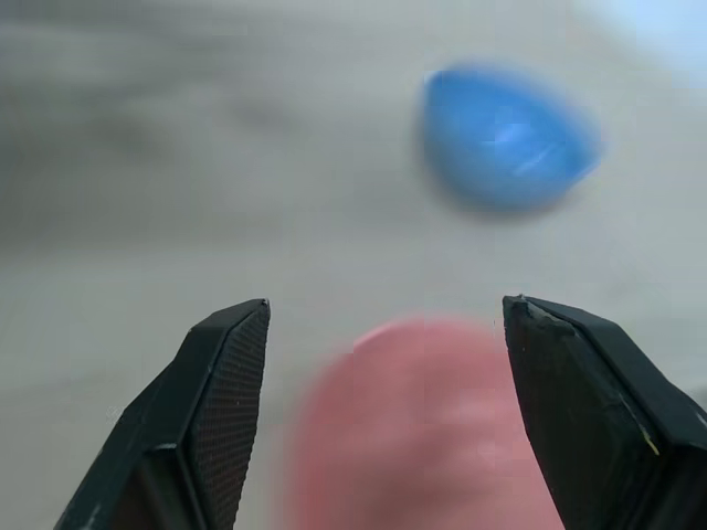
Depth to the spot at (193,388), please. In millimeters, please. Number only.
64

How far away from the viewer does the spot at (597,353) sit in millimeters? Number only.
69

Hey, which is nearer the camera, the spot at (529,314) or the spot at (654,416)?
spot at (654,416)

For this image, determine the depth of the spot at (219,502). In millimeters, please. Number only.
67

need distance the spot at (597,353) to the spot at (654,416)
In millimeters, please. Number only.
13

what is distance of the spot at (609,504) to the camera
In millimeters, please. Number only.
62

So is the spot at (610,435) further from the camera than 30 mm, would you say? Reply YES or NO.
YES

